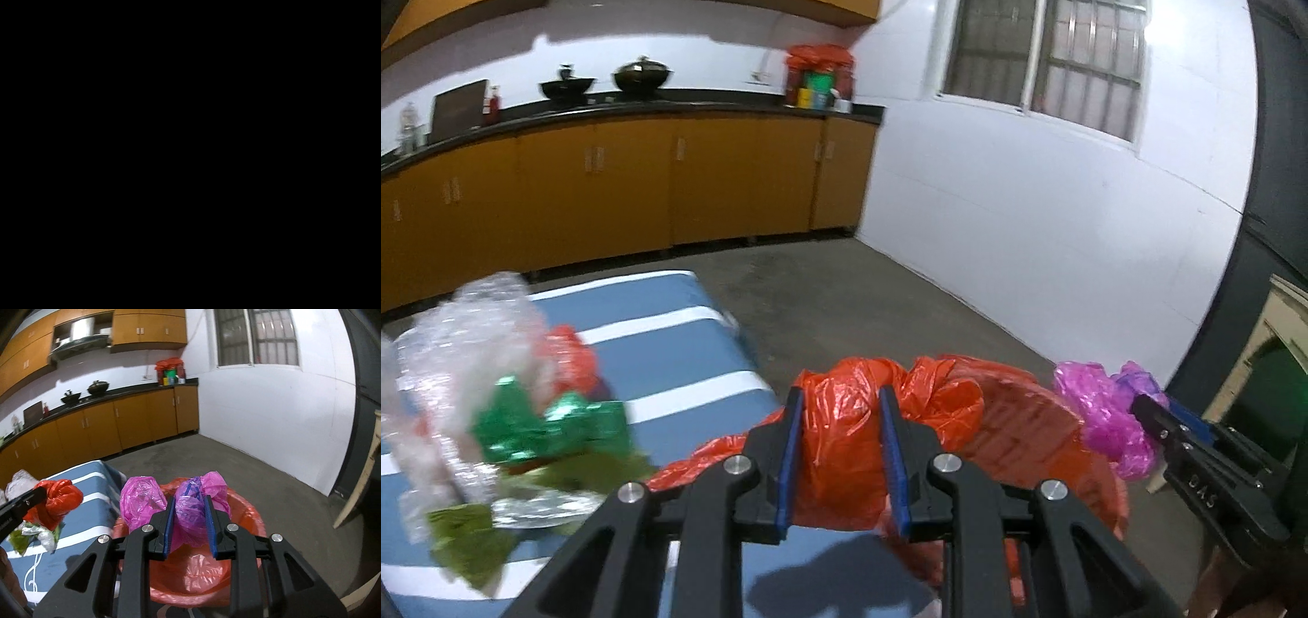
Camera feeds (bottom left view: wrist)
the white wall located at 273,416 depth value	1.11 m
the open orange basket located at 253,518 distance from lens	0.24 m
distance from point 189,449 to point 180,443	0.26 m
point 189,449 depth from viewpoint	1.73 m
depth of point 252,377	1.15 m
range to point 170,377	1.87 m
